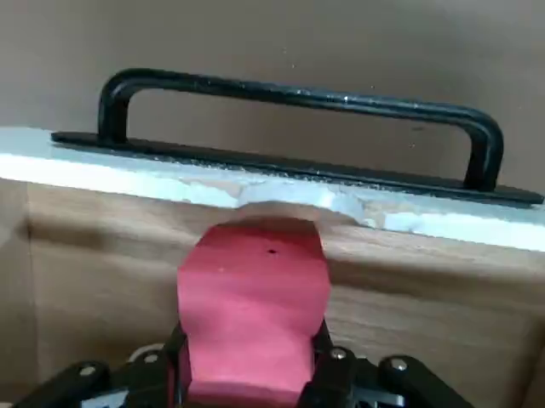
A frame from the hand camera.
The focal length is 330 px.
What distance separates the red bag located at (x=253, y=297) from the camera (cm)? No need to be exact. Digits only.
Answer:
13
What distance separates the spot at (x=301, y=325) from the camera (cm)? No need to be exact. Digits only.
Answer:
13
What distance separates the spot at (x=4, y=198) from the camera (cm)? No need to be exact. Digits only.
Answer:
18
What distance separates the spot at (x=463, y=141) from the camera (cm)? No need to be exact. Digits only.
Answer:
28
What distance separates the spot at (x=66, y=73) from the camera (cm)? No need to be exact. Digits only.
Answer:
28
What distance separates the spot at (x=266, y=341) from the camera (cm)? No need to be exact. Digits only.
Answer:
13
